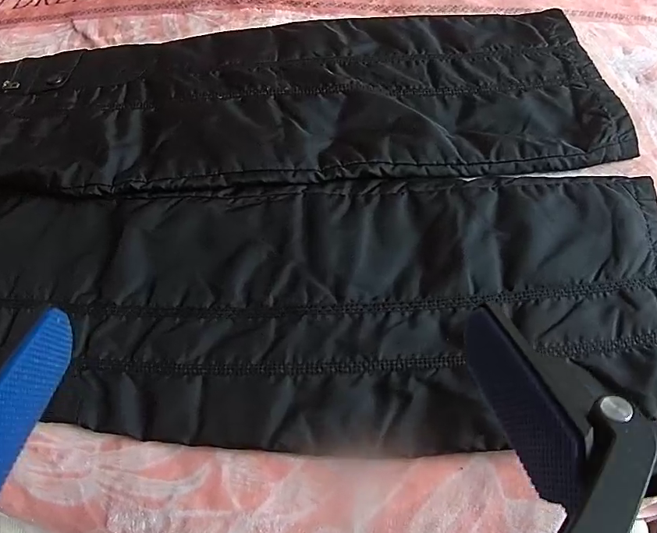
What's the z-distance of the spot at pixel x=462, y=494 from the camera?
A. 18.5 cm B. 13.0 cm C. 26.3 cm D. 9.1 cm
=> C. 26.3 cm
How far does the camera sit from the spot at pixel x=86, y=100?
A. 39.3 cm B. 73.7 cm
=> A. 39.3 cm
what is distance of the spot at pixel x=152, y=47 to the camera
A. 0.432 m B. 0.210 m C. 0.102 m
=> A. 0.432 m
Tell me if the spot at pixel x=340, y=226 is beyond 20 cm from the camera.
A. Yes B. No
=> A. Yes
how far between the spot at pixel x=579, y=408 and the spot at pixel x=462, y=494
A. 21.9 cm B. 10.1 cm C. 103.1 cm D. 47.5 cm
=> A. 21.9 cm
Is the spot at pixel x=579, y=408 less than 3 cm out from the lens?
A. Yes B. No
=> B. No
